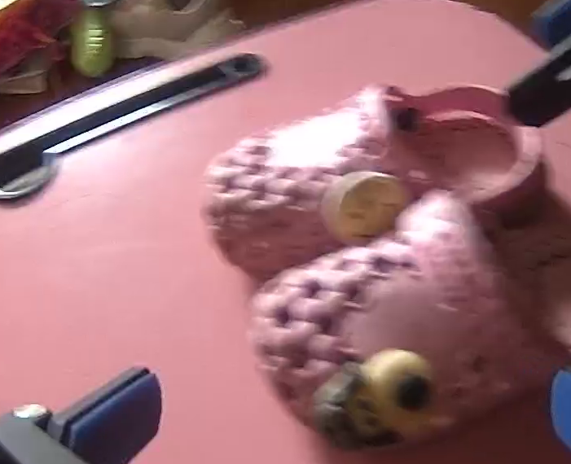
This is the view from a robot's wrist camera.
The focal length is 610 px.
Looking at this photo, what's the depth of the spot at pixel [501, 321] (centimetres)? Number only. 16.9
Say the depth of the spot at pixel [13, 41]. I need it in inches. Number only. 29.6
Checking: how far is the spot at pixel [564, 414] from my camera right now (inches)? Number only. 4.8
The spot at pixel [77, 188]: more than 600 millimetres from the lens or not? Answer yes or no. no
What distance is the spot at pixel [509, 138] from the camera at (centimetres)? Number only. 23.3
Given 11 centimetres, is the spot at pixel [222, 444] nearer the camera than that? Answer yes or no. no
